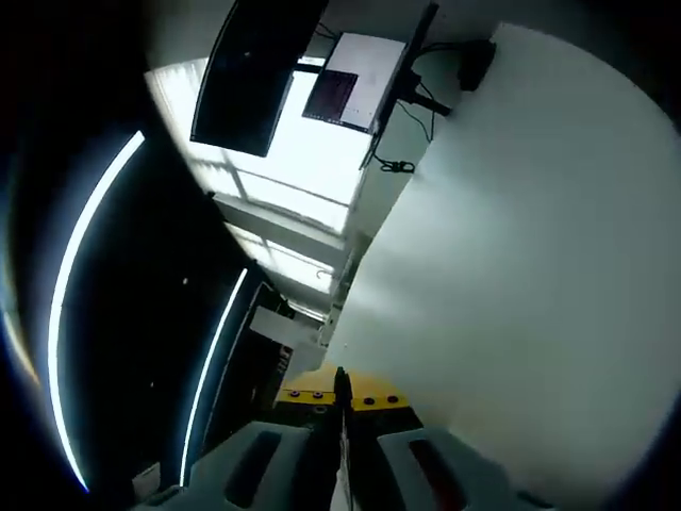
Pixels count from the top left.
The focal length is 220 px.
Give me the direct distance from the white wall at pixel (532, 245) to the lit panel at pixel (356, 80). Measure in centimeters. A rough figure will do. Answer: 70
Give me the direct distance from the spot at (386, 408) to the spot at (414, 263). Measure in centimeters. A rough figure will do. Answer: 22
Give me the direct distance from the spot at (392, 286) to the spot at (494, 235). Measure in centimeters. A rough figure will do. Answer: 22
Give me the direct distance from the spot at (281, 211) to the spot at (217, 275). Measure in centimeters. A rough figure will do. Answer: 198
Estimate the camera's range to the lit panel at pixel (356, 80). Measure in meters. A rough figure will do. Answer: 0.52
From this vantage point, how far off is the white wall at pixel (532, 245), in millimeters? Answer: 87
